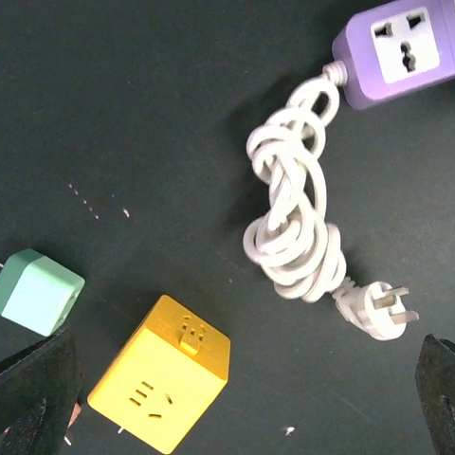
The correct sideways move for the gripper to avoid the purple socket strip is to the left.
From the camera's view, relative to the purple socket strip, the yellow cube socket is on the left.
Vertical direction in the photo, the purple socket strip to the yellow cube socket: down.
